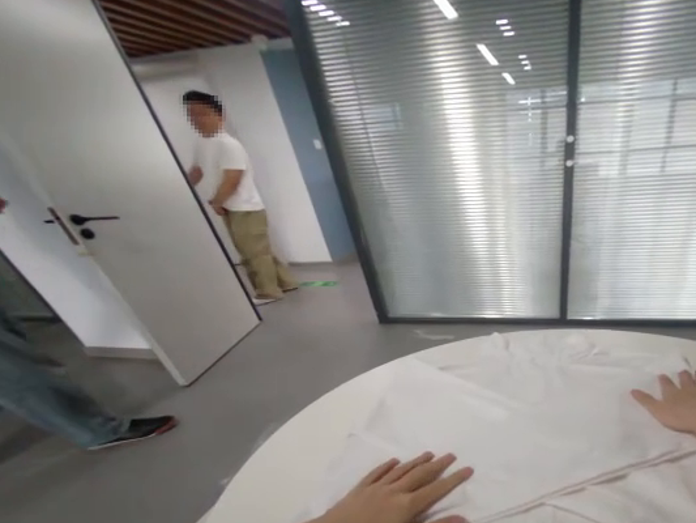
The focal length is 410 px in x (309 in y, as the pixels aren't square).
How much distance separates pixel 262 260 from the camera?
3374mm

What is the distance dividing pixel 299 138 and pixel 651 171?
17.567ft

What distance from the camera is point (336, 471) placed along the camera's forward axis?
0.44 metres

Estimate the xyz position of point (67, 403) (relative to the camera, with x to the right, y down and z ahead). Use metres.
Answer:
(-1.022, 0.724, 1.819)

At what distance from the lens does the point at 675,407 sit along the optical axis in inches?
14.37

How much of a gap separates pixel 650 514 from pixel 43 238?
2.51 m

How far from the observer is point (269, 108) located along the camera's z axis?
3822 millimetres

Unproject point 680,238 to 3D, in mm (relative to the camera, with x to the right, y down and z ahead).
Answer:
(5116, -662, 5666)

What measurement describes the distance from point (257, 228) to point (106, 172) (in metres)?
1.30

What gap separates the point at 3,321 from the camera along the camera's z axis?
1.74 m

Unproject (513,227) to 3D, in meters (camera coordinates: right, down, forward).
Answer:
(2.060, -0.623, 5.204)

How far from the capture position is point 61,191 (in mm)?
2043

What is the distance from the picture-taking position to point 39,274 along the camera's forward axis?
2.71m

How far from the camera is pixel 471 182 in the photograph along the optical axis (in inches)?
152.37

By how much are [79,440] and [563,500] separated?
204.1 centimetres

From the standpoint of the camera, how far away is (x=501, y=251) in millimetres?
4902
